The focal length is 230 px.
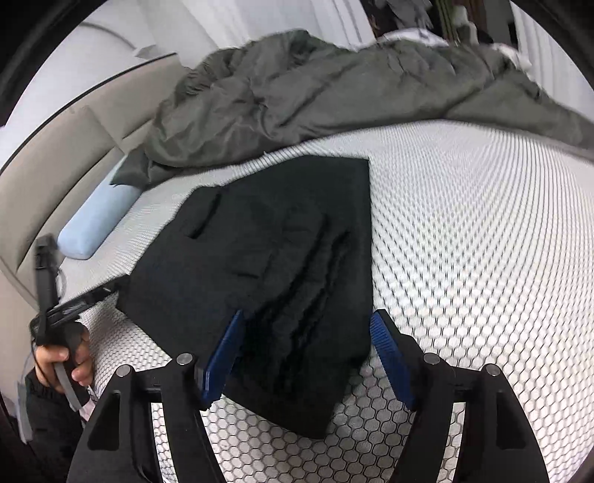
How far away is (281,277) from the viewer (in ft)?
0.554

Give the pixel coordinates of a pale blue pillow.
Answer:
[97, 227]

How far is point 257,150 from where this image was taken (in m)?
0.464

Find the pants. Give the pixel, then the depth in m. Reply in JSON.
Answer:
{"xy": [282, 253], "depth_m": 0.186}

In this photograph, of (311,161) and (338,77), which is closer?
(311,161)

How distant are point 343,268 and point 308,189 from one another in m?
0.119

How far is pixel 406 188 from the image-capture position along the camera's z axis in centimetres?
23.5

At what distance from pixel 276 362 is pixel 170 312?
0.137 meters

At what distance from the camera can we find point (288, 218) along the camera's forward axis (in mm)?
218

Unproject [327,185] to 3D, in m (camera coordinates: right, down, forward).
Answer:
(0.028, -0.079, 0.254)

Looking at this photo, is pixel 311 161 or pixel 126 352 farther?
pixel 311 161

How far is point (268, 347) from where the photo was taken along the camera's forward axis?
140 millimetres

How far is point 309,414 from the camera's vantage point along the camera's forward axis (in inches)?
4.34

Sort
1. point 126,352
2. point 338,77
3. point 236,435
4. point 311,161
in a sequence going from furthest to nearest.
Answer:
point 338,77
point 311,161
point 126,352
point 236,435

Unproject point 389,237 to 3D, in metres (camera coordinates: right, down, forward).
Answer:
(0.077, -0.016, 0.196)

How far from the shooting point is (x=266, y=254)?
0.652 feet

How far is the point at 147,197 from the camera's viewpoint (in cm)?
63.7

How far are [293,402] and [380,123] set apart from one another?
1.469 feet

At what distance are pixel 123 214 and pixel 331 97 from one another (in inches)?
30.98
